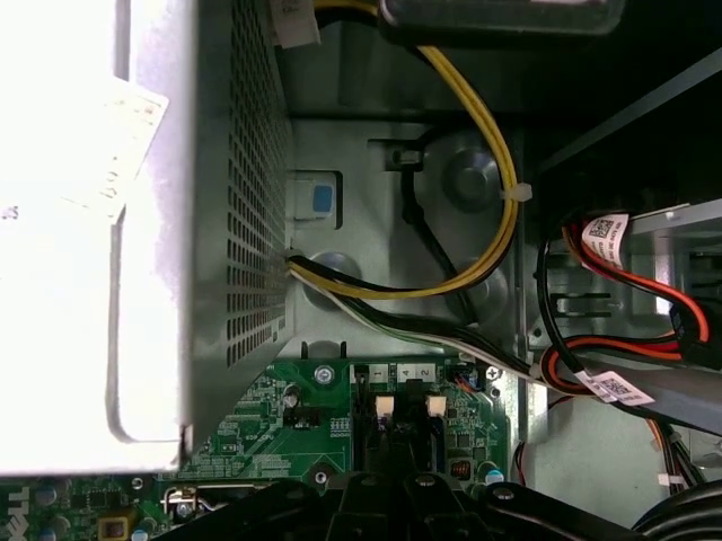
How far off is the motherboard seen at <296, 441> from the point at <313, 267>? I need it in cm. Digits only.

7.4

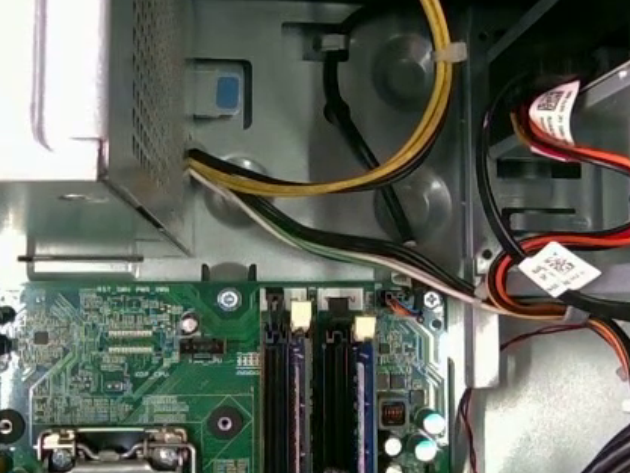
How far off is the green motherboard seen at <129, 342> from the point at <615, 464>? I need it in cm. Digits only.

15.6

